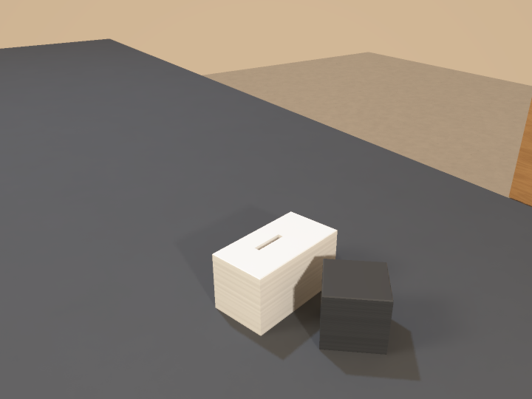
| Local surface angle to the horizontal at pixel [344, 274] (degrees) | 0 degrees |
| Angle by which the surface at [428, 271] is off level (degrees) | 0 degrees |
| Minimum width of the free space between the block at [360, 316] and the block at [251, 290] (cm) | 1.1cm |
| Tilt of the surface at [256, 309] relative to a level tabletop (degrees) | 90 degrees |
